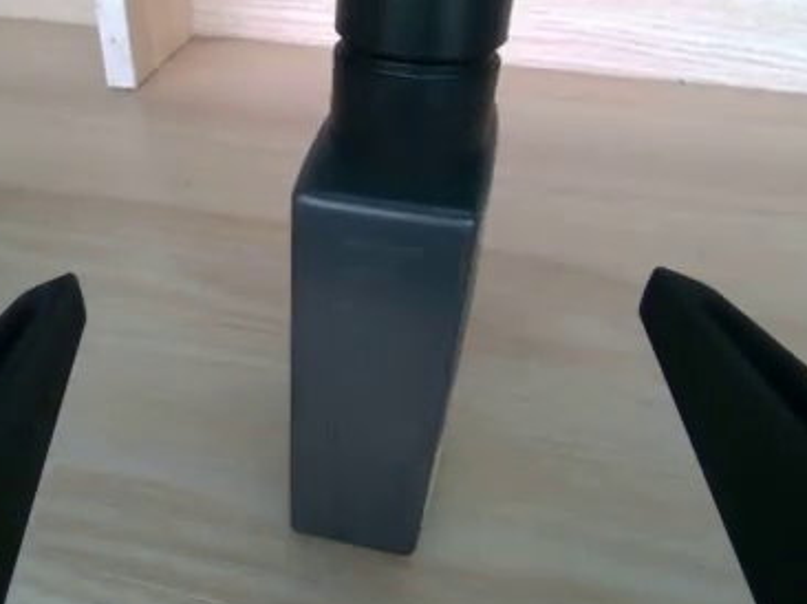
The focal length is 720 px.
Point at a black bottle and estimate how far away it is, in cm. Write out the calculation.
Location: (397, 168)
Edges: (294, 218), (477, 249)
Size in the image = √((477 − 294)² + (249 − 218)²) = 186 px
Physical size ≈ 3.1 cm
Distance from the camera = focal length × physical size ÷ size in the image = 720 × 3.1 ÷ 186 = 12.0 cm
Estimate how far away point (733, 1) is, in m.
0.385
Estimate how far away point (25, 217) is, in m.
0.307
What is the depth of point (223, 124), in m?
0.376
